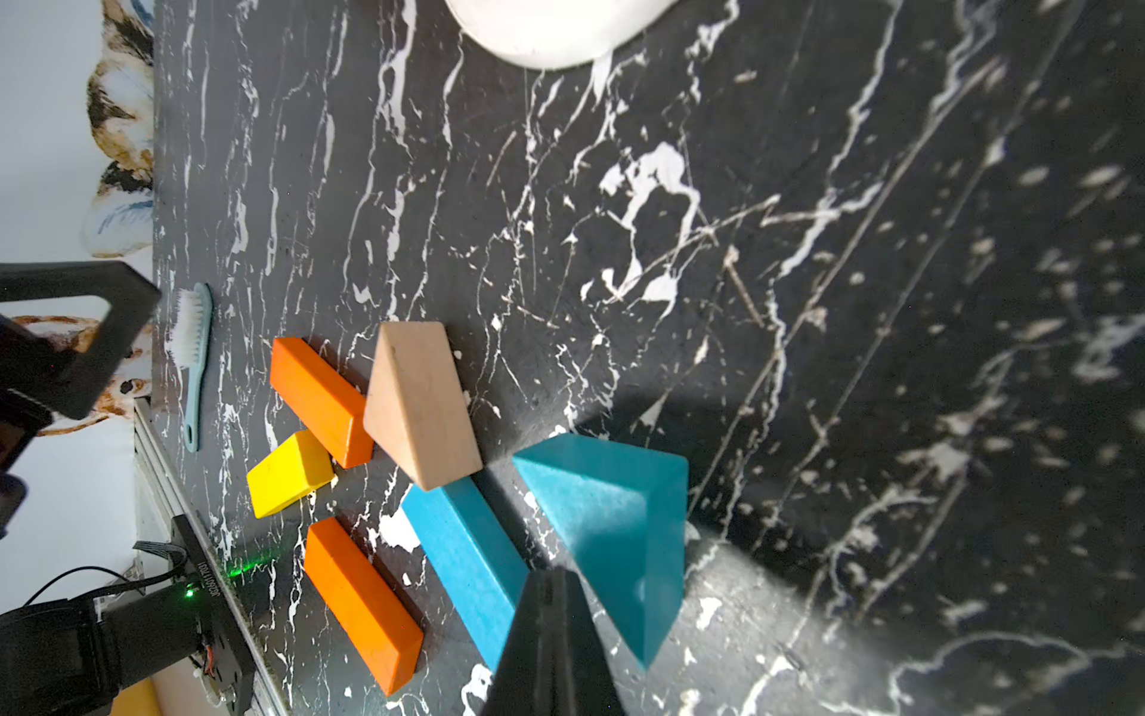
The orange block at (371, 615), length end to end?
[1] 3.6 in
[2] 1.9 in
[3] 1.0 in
[1] 3.6 in

